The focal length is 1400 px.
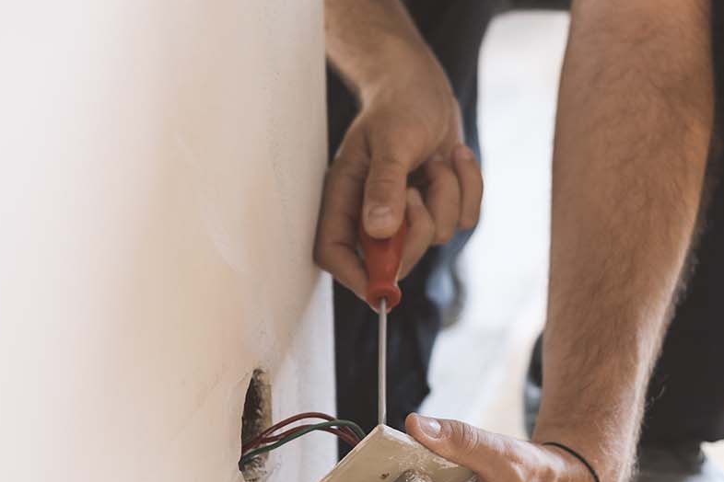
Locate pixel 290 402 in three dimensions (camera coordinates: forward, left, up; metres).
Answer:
(0.88, 0.05, -0.10)

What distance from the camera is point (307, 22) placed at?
0.88 m

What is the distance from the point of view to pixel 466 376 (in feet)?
4.73

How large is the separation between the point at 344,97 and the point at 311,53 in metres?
0.30

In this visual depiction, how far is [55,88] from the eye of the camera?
22.7 inches

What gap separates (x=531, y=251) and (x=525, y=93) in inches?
30.0

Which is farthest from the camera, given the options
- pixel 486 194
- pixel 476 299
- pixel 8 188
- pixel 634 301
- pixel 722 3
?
pixel 486 194

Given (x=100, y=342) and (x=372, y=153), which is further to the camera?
(x=372, y=153)

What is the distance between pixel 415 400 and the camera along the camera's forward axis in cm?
122

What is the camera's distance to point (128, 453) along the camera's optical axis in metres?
0.65

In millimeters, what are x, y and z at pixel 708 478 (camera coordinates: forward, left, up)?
(1119, -275, -189)

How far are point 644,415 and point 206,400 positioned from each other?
0.50 meters

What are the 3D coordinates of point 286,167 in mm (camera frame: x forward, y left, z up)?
(851, 46, 44)

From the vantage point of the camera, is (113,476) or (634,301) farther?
(634,301)

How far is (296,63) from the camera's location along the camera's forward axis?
867 millimetres

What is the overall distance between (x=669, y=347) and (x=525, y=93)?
57.3 inches

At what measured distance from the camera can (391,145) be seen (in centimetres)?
92

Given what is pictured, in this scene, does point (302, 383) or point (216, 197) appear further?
point (302, 383)

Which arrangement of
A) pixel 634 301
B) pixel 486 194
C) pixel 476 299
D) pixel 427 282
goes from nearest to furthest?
pixel 634 301
pixel 427 282
pixel 476 299
pixel 486 194

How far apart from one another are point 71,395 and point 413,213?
0.36 meters

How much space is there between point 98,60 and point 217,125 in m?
0.14

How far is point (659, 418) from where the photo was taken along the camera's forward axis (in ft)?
3.72

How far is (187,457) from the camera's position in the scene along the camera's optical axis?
0.72 meters
